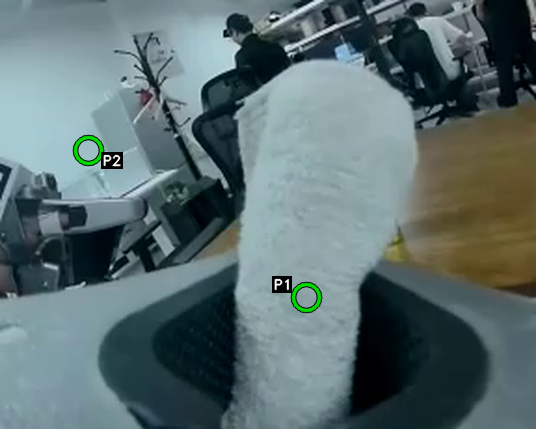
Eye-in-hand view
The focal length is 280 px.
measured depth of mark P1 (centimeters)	9.2
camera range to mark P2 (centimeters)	241.3
